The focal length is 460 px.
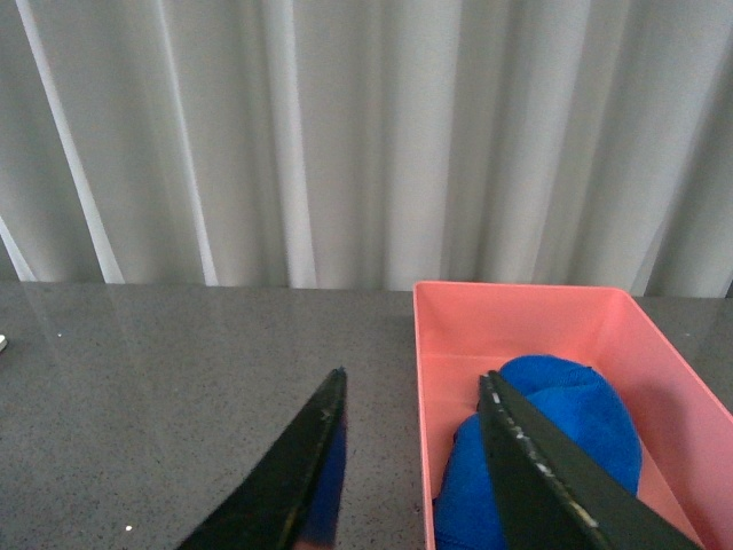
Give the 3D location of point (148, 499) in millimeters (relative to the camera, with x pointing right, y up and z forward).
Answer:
(-195, -195, 404)

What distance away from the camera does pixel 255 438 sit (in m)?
0.47

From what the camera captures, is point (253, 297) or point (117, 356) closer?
point (117, 356)

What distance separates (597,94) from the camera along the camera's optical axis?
0.58 meters

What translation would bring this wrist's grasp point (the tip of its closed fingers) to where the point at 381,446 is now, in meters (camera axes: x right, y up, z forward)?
(0.007, -0.143, 0.355)

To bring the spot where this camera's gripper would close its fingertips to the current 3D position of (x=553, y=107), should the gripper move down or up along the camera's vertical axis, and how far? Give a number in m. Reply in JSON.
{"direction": "up", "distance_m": 0.234}

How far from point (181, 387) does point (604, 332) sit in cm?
50.6

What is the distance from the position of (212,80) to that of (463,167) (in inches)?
13.87

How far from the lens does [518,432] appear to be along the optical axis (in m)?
0.08

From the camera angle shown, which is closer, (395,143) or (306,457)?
(306,457)

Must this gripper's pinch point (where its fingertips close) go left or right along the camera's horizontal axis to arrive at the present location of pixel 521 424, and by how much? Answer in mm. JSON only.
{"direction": "right", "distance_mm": 19}

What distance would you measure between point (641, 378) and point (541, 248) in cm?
24.8

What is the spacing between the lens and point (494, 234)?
681mm

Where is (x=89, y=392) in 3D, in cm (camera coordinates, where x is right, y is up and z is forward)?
(-32.1, -13.0, 52.5)

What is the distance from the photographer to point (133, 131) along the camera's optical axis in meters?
0.64

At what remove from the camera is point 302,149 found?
0.61 m

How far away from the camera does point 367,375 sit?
550mm

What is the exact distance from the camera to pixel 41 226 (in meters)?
0.71

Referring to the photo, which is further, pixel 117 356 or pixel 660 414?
pixel 117 356

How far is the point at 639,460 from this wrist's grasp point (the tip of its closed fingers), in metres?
0.38

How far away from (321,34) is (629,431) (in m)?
0.53

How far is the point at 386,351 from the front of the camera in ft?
1.95

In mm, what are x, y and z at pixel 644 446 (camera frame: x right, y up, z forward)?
(279, -166, 454)

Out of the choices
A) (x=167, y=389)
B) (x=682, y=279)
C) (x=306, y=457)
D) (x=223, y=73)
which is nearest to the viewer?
(x=306, y=457)

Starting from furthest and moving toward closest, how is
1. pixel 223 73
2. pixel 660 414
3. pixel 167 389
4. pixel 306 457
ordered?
pixel 223 73, pixel 167 389, pixel 660 414, pixel 306 457

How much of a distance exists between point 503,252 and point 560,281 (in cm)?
13.0
